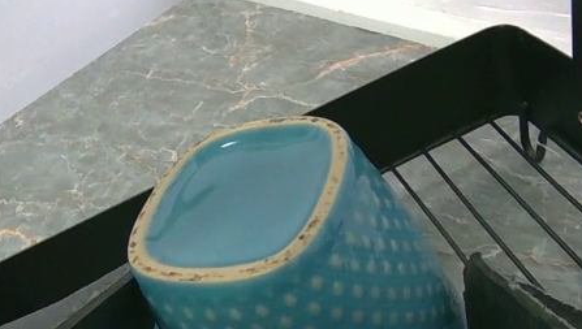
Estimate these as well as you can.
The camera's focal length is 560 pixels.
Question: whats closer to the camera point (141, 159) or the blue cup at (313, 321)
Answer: blue cup at (313, 321)

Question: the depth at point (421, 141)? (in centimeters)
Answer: 27.1

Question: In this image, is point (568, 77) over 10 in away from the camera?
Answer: No

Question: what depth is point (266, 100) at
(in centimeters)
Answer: 40.7

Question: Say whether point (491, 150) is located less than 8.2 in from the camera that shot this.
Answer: No

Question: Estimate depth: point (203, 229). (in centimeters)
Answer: 11.6

